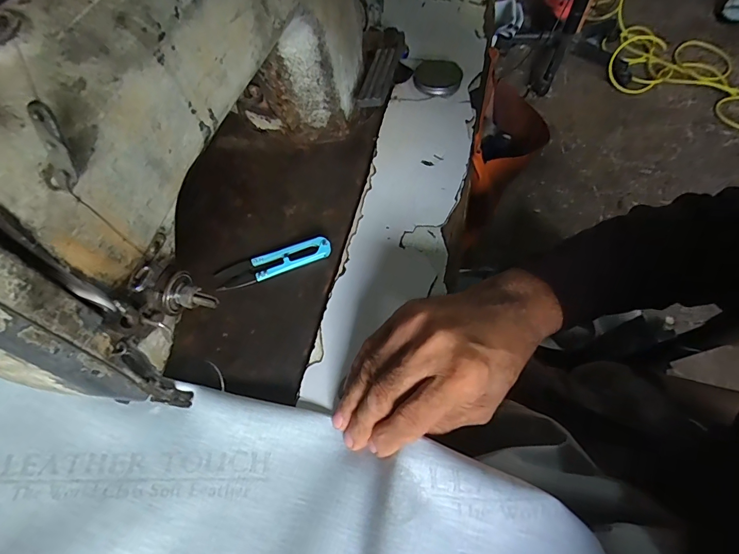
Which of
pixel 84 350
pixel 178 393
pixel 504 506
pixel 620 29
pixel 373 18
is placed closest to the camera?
pixel 84 350

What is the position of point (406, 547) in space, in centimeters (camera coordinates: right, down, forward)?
(2.1, 15.2, 22.9)

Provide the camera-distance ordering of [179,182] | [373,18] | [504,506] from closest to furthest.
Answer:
[179,182] < [504,506] < [373,18]

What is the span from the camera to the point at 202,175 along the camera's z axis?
403 millimetres

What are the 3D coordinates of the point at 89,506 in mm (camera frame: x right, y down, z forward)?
(-183, 150, 267)

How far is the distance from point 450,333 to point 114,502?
0.805 ft

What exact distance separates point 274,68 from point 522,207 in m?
1.17

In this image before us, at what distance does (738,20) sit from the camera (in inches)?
69.69

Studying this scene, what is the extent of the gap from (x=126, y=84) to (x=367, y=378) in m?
0.20

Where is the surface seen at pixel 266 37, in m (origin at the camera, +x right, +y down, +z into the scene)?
(-0.063, -0.145, 0.248)

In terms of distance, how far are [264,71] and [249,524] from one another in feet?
1.16

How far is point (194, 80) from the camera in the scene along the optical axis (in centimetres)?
19.5

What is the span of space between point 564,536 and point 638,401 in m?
0.34

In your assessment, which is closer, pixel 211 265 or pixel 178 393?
pixel 178 393

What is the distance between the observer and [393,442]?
24.5 cm

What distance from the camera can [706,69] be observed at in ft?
5.25

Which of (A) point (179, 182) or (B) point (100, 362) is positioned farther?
(A) point (179, 182)

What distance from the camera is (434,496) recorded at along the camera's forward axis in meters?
0.24

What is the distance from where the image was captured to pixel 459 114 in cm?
45.2

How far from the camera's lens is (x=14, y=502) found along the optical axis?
0.27 m

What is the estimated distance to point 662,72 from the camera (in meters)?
1.64

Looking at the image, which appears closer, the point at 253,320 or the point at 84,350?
the point at 84,350

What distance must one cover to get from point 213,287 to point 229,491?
16.2 cm
